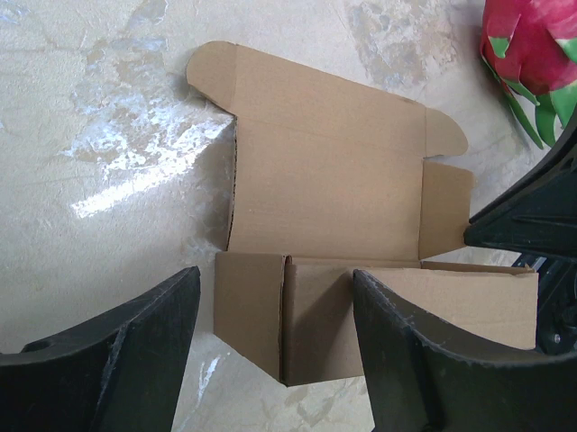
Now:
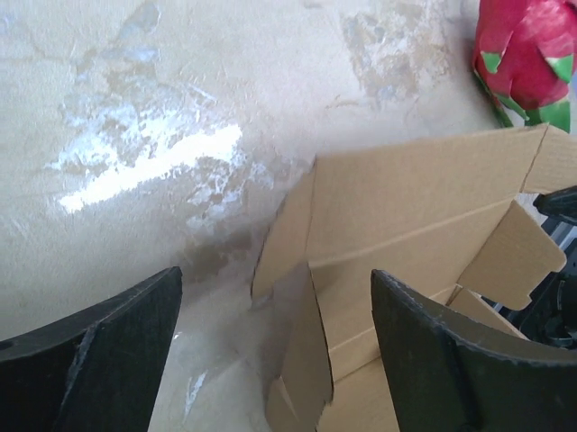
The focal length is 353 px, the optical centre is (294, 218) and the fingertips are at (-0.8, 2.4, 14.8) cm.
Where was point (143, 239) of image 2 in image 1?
[154, 225]
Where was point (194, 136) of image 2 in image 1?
[202, 124]
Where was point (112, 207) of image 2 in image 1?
[123, 193]
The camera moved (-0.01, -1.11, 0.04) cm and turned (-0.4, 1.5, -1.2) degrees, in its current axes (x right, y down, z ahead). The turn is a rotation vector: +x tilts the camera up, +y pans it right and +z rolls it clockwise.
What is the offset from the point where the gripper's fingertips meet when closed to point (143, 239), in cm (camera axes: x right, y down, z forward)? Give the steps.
Same point in image 1: (154, 225)
Lens distortion: small
Without the rotation = (154, 225) rotated by (0.4, -1.5, 1.2) degrees = (143, 220)
Shift in y = 220 − 239 = -19 px
Pixels from centre = 220 − 218 = 2 px
Depth = (focal length × move down − pixels from centre × move ahead) / shift = (353 × (-1.11) − 2 × 0.04) / (-19) = (-391.83 − 0.08) / (-19) = -391.91 / (-19) = 20.6 cm
Right of the camera = (x − centre x) × depth / focal length = (143 − 294) × 20.6 / 353 = -8.8 cm
Down from the camera = (y − centre y) × depth / focal length = (239 − 218) × 20.6 / 353 = 1.2 cm
From the fingertips = (right, down, depth) − fingertips = (-8.8, 1.2, 20.6) − (-0.8, 2.4, 14.8) = (-8.0, -1.2, 5.8) cm
Between the fingers? no
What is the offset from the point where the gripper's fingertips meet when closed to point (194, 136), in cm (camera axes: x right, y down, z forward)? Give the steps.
Same point in image 1: (202, 124)
Lens distortion: small
Without the rotation = (202, 124) rotated by (0.4, -1.5, 1.2) degrees = (194, 119)
Shift in y = 119 − 136 = -17 px
Pixels from centre = 119 − 218 = -99 px
Depth = (focal length × move down − pixels from centre × move ahead) / shift = (353 × (-1.11) − (-99) × 0.04) / (-17) = (-391.83 − (-3.96)) / (-17) = -387.87 / (-17) = 22.8 cm
Right of the camera = (x − centre x) × depth / focal length = (194 − 294) × 22.8 / 353 = -6.5 cm
Down from the camera = (y − centre y) × depth / focal length = (136 − 218) × 22.8 / 353 = -5.3 cm
From the fingertips = (right, down, depth) − fingertips = (-6.5, -5.3, 22.8) − (-0.8, 2.4, 14.8) = (-5.7, -7.7, 8.0) cm
Between the fingers? no
